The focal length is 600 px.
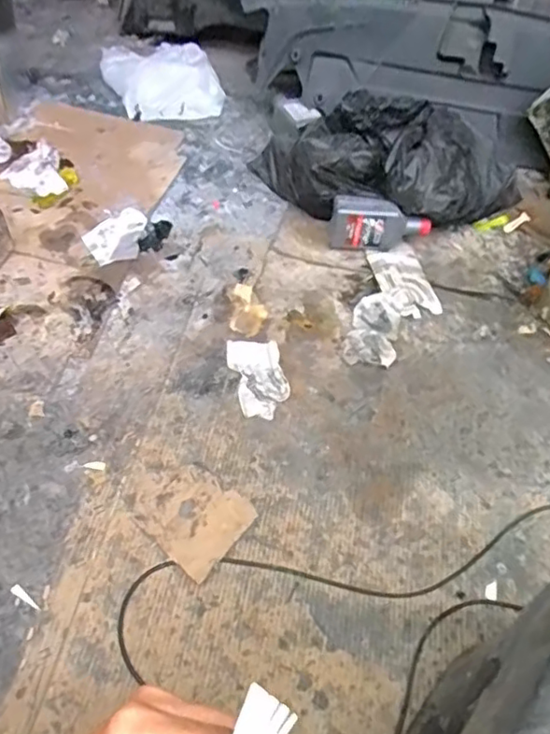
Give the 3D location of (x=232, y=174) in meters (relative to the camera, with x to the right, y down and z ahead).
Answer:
(-0.116, -0.511, 1.647)

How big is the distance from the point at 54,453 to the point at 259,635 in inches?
18.42

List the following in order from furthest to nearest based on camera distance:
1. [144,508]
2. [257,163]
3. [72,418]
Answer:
[257,163] → [72,418] → [144,508]

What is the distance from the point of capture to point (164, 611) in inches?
33.36

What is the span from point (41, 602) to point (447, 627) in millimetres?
605

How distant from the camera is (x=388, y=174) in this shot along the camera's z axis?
1.384 metres

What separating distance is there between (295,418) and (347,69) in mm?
1106

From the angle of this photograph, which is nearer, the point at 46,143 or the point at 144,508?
the point at 144,508

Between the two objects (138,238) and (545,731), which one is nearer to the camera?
(545,731)

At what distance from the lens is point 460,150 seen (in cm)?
143.1

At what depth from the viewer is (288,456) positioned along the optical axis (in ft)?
3.460

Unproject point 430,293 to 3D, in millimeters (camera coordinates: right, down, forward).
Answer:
(334, -156, 1364)

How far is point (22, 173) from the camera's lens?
5.085 feet

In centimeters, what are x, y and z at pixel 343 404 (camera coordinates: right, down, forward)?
(12.7, 7.4, 114.7)

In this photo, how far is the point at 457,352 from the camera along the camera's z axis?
4.154ft

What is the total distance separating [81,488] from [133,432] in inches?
5.51

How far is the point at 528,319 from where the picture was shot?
1352 millimetres

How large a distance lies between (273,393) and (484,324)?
1.632 feet

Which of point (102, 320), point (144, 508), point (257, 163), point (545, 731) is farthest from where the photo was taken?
point (257, 163)

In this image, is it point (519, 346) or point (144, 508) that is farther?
point (519, 346)

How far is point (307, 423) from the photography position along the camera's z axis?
3.631 ft

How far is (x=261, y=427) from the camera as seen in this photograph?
1.092m

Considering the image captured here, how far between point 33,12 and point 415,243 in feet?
5.541
